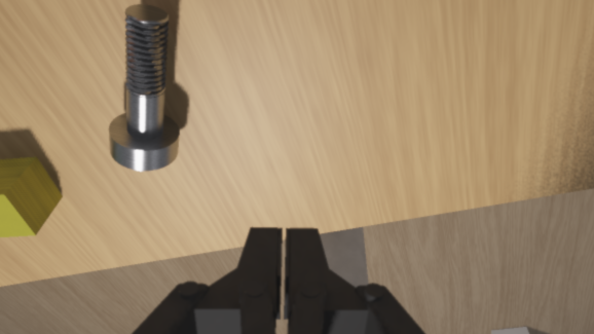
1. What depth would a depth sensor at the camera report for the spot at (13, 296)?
Roughly 1.772 m
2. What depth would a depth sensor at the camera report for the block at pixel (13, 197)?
Roughly 0.210 m
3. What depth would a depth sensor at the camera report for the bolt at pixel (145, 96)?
Roughly 0.173 m
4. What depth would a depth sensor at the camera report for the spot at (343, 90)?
Roughly 0.192 m
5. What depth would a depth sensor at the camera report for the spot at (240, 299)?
Roughly 0.096 m
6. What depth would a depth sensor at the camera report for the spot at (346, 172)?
Roughly 0.223 m
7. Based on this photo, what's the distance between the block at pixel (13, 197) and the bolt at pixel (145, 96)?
Roughly 0.097 m
